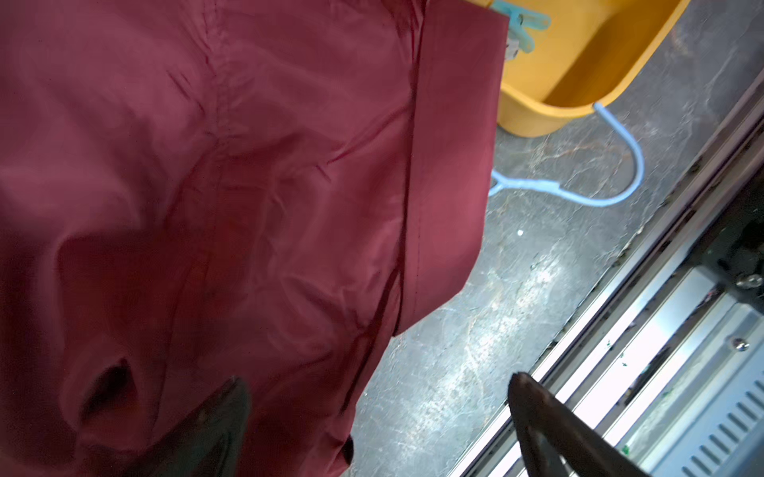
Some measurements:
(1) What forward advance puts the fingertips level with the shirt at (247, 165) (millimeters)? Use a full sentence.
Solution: Along the gripper's pointing direction, the shirt at (247, 165) lies ahead of the fingertips by 78 millimeters.
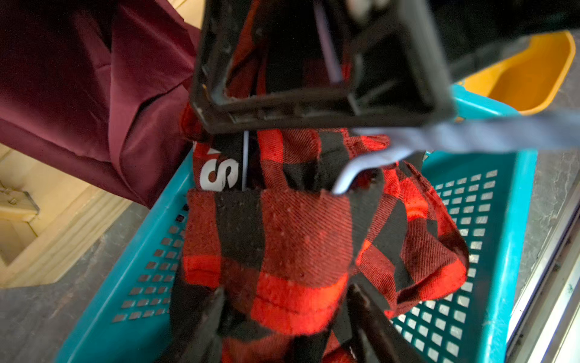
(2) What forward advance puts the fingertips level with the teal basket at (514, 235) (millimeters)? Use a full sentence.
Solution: Along the gripper's pointing direction, the teal basket at (514, 235) lies ahead of the fingertips by 51 millimeters.
